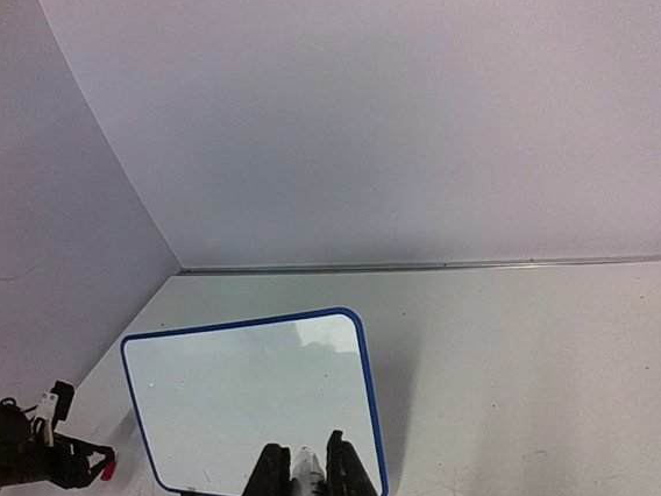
Please report the distance between the lens and point column 303, row 254. (Unit: centimetres) A rough figure will do. Tell me briefly.
Maybe 81 centimetres.
Can you see whether point column 65, row 154 or point column 66, row 487 is farther from the camera? Answer in a sentence.
That's point column 65, row 154.
What distance is point column 114, row 207 from the camera at? (Unit: centimetres) A rough figure will do. Tell me briefly.
Around 85 centimetres.
Please identify which of point column 243, row 355 and point column 172, row 72 is nearest the camera. Tell me briefly.
Should be point column 243, row 355.
What is the distance between the camera and point column 640, row 373? (Unit: centimetres) A rough figure will do. Tell me briefly.
Close to 37 centimetres.
